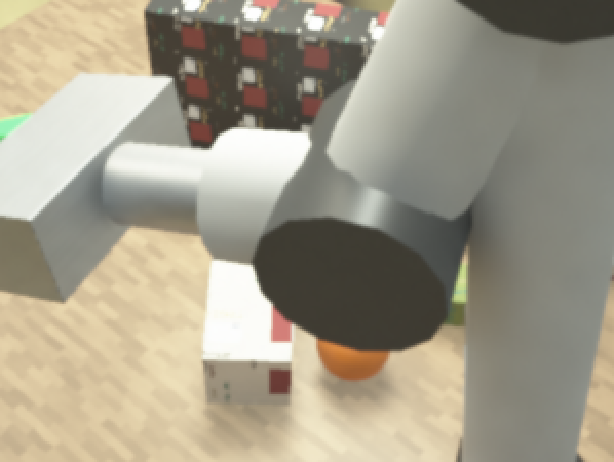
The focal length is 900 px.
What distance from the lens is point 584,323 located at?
39.7 centimetres

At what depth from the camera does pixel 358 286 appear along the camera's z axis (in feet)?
1.167

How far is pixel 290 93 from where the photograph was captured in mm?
880

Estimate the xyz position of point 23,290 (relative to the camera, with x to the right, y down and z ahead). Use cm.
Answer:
(-13.3, 2.8, 41.8)

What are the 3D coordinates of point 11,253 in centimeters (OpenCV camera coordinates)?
(-13.5, 1.0, 40.3)

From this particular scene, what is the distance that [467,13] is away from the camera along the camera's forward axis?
288 millimetres

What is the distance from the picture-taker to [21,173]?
1.362 feet

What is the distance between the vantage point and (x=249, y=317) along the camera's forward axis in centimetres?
75.3

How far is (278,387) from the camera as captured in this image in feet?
2.475

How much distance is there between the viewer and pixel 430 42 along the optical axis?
30.0cm

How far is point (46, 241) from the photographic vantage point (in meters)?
0.394

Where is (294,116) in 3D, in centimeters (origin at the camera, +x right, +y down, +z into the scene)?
(-1.3, -11.5, 90.0)
